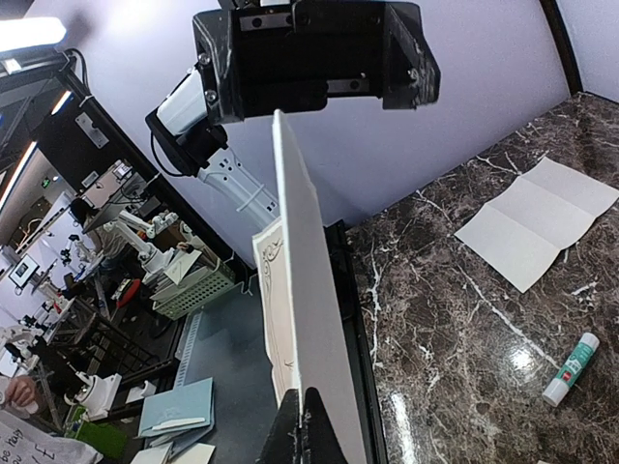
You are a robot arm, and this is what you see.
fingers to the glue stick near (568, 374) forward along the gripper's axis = 10 cm
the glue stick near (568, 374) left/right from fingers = 28 cm to the right
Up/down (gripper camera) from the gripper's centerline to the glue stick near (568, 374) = Down
